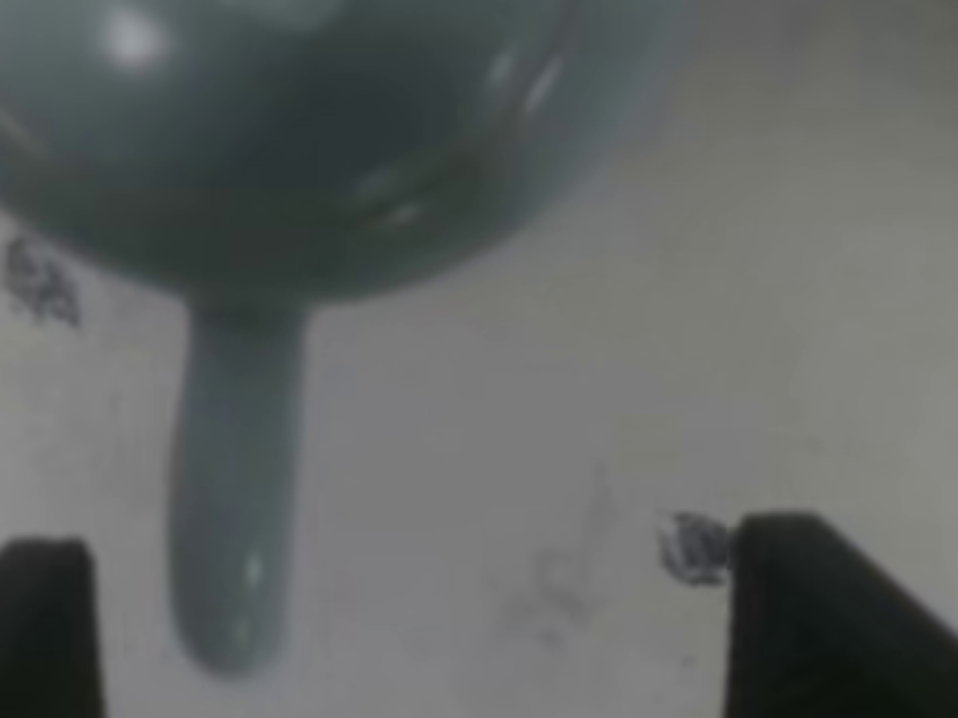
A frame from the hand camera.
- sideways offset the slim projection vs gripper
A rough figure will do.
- left: 14 mm
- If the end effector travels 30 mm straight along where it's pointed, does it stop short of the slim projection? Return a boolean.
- true
